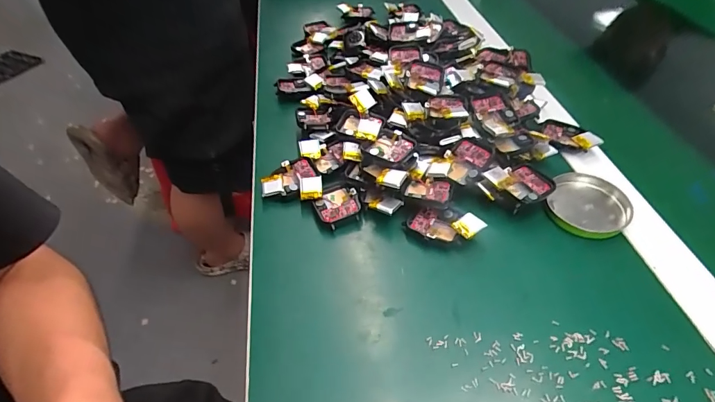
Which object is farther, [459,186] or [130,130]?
[130,130]

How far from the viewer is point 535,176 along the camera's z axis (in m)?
0.338

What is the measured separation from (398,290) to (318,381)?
3.24 inches

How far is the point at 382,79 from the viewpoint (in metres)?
0.395

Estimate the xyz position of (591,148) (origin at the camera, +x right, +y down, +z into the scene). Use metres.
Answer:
(0.219, -0.049, 0.376)

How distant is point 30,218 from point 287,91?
0.884ft

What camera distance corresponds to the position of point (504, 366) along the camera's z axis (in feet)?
0.828

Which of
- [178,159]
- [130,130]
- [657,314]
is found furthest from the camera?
[130,130]

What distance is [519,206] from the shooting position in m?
0.319

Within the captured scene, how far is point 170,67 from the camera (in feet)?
2.009

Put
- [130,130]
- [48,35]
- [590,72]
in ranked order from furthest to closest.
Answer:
[48,35]
[590,72]
[130,130]

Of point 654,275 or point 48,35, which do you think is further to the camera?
point 48,35

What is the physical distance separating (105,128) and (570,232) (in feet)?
2.774

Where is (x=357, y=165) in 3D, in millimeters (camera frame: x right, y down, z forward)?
(0, -31, 352)

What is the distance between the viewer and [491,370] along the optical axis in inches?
9.89

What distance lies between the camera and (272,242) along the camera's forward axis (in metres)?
0.322

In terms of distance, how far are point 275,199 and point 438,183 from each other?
0.464 feet

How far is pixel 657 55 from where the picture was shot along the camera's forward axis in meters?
1.163

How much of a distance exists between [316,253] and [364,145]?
0.327 feet

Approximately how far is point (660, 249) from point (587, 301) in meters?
0.091

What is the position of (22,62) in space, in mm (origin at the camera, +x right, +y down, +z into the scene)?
(-1476, -613, 1768)

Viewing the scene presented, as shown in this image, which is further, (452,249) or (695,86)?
(695,86)

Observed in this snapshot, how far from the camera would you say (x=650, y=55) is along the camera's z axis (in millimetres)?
1158
